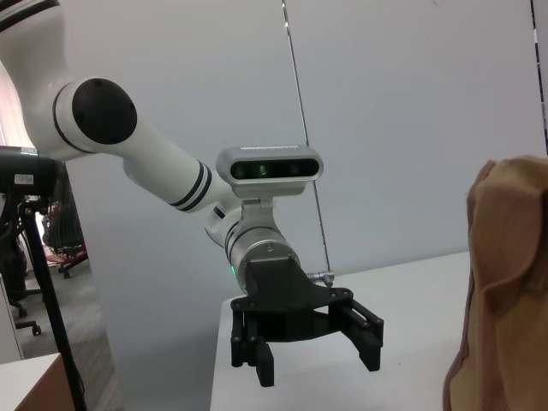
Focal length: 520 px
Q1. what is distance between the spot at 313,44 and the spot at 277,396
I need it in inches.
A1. 22.3 inches

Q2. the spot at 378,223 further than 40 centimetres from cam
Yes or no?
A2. yes

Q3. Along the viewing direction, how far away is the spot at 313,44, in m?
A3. 0.856 metres

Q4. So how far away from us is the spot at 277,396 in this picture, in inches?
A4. 20.9 inches

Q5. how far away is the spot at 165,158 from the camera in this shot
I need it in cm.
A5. 53.8 centimetres

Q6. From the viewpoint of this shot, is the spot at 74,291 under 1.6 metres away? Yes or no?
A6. no

